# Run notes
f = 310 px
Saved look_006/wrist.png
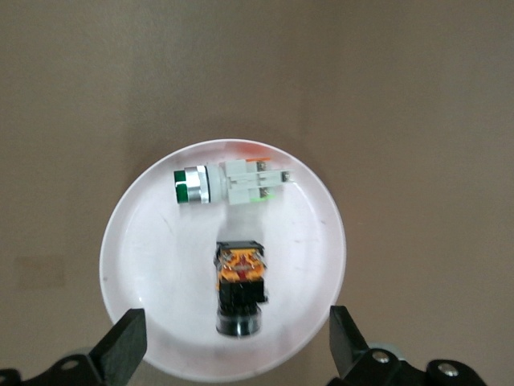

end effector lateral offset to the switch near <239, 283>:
Left 0.4 centimetres
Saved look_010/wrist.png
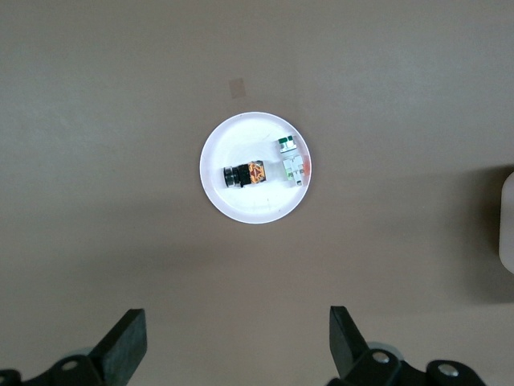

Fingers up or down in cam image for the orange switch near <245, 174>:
Up
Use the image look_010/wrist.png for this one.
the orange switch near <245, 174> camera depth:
50.7 centimetres
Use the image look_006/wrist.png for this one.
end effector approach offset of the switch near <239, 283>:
5.9 centimetres
